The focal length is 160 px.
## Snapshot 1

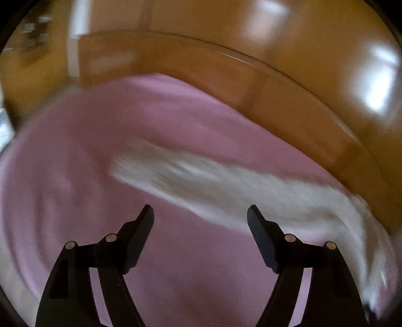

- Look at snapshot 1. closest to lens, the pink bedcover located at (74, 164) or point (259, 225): point (259, 225)
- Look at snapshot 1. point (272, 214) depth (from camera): 22.9 cm
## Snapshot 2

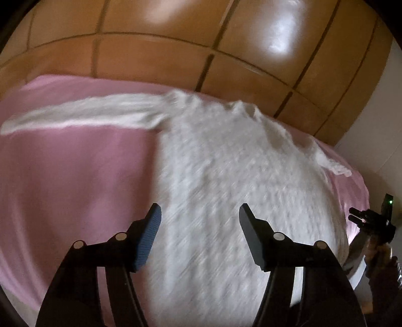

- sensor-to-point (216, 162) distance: 23.0 cm
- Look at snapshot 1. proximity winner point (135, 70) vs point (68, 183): point (68, 183)
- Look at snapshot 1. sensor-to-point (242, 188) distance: 24.8 cm
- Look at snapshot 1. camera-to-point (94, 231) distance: 14.9 cm
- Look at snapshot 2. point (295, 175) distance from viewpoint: 28.2 cm
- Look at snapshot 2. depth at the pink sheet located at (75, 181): 15.0 cm
